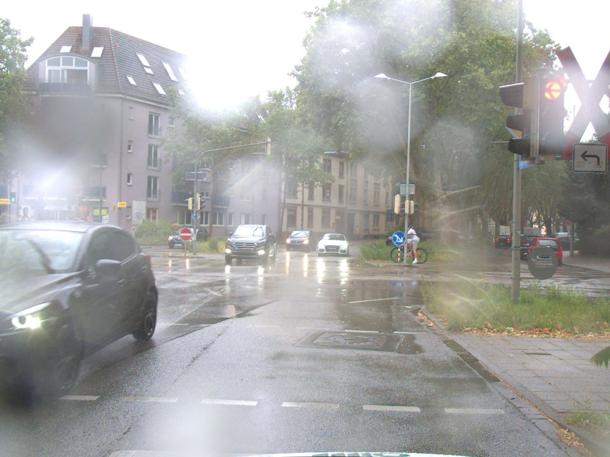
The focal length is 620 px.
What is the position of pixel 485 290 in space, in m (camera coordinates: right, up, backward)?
(3.39, -1.10, -11.42)

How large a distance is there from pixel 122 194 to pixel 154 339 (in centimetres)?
4793

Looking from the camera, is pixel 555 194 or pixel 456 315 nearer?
pixel 555 194

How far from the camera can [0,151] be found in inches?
1363

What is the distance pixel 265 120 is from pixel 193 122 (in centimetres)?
1401

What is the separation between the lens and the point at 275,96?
63.6 meters

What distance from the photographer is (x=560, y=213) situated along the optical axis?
707 cm

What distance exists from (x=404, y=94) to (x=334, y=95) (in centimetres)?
556

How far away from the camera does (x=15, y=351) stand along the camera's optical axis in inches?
213

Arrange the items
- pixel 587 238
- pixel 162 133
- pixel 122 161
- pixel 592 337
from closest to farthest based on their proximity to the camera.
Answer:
pixel 592 337 < pixel 587 238 < pixel 122 161 < pixel 162 133

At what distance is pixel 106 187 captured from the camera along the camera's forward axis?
175ft

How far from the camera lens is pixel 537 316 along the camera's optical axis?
959cm

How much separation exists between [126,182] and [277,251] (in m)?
28.4

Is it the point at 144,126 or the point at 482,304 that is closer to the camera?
the point at 482,304

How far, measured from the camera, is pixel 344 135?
42.2 meters

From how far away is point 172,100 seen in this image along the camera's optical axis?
56.1 metres

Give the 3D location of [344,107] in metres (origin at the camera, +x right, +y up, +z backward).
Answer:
(2.19, 6.32, -33.76)

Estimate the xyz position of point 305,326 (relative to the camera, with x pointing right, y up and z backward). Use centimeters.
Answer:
(1, -139, -921)

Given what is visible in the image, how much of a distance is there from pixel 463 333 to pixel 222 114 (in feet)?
167

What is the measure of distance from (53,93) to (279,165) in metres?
23.9

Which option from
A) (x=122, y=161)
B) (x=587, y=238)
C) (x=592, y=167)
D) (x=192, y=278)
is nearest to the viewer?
(x=592, y=167)

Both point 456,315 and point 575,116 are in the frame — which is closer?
point 575,116

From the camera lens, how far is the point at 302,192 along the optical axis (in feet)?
253
